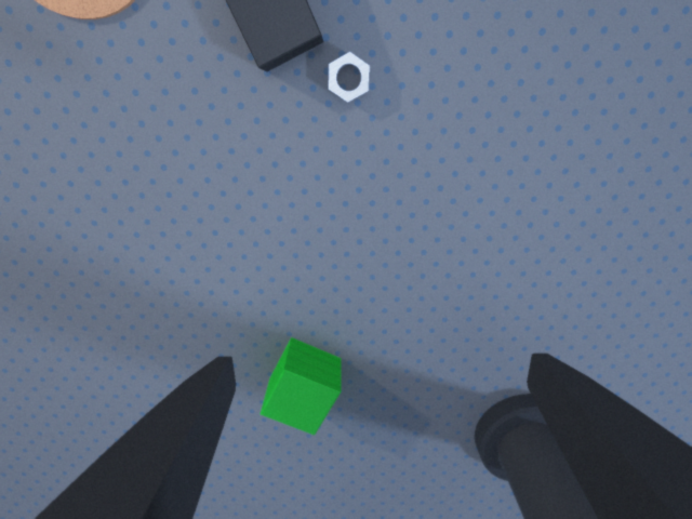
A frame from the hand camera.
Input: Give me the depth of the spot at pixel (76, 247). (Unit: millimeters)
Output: About 317 mm.
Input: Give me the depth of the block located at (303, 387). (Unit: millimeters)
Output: About 307 mm.
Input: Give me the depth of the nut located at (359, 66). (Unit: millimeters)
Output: About 260 mm.
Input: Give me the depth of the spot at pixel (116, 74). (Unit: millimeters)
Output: About 273 mm.
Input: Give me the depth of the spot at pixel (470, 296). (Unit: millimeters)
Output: About 334 mm.
